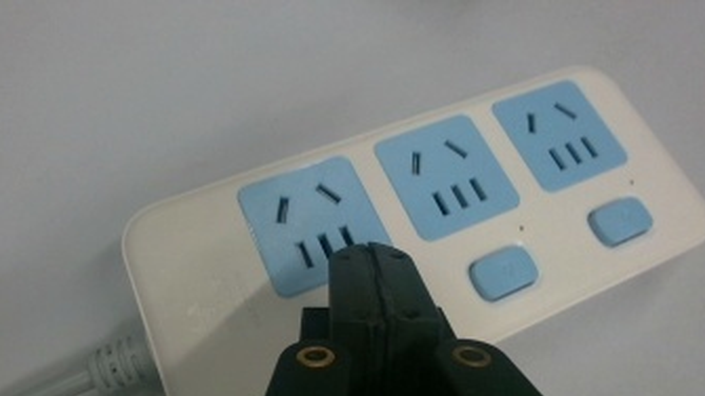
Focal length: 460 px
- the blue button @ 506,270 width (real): 12mm.
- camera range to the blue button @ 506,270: 126mm.
